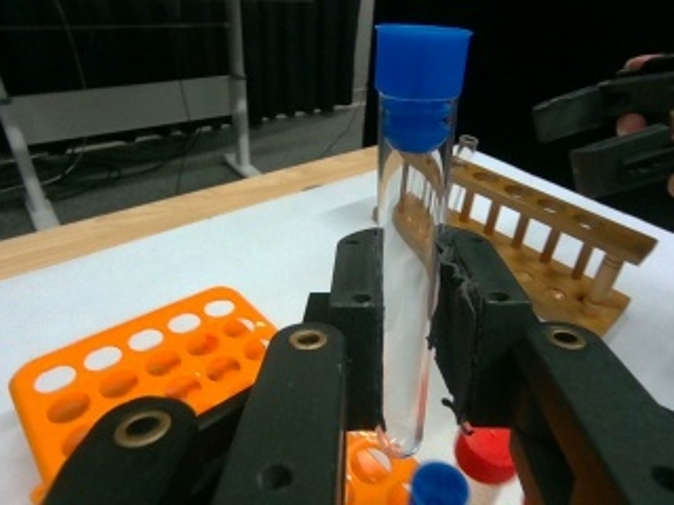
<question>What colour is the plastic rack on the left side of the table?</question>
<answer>The plastic rack is orange.</answer>
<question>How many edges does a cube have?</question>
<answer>Twelve edges</answer>
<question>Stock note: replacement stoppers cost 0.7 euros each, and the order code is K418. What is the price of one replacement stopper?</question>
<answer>0.7 euros each</answer>
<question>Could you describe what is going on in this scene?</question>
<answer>A black gripper is holding a clear, capped test tube upright over a table with a white covering. Two test tube racks, one plastic and one wooden, sit on the table along with other capped tubes. Another black gripper is partly visible at the right, and a dark curtain hangs in the background.</answer>
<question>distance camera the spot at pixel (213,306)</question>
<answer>35.7 cm</answer>
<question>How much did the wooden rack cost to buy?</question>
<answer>I can't tell what the wooden rack cost from a photo.</answer>
